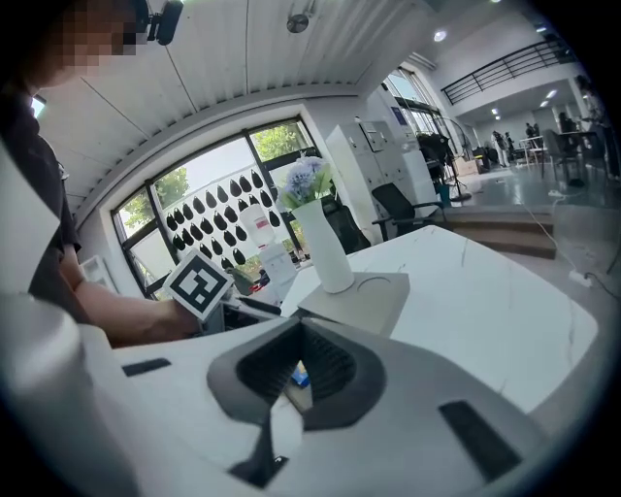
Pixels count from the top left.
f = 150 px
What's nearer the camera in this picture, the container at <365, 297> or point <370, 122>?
the container at <365, 297>
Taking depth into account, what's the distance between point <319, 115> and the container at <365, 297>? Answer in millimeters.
2579 mm
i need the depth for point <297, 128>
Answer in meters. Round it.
2.01 m
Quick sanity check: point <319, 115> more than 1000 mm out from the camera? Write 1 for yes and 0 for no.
1
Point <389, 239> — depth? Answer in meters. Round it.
1.74 m
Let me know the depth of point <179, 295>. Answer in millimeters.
140 mm
